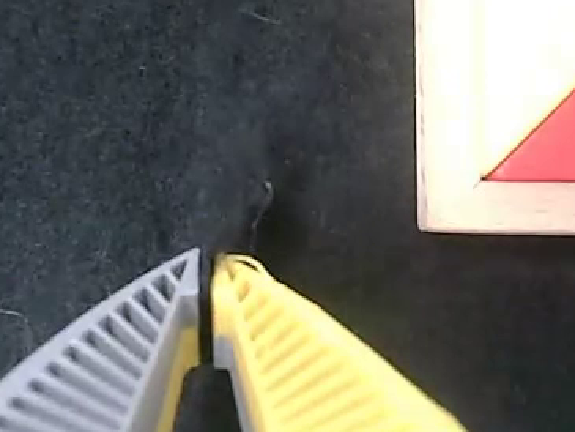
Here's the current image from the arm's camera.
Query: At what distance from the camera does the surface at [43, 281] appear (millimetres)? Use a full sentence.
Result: The depth of the surface at [43, 281] is 141 millimetres.
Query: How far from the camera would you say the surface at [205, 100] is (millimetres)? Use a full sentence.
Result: In this image, the depth of the surface at [205, 100] is roughly 142 millimetres.
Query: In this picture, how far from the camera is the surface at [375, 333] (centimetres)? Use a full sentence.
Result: Relative to the camera, the surface at [375, 333] sits at a depth of 14.0 centimetres.
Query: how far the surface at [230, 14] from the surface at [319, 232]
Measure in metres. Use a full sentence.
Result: As the crow flies, the surface at [230, 14] to the surface at [319, 232] is 0.047 metres.
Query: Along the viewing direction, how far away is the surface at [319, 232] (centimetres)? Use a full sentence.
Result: The camera sees the surface at [319, 232] at a depth of 14.1 centimetres.
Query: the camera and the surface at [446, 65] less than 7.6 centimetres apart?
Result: no
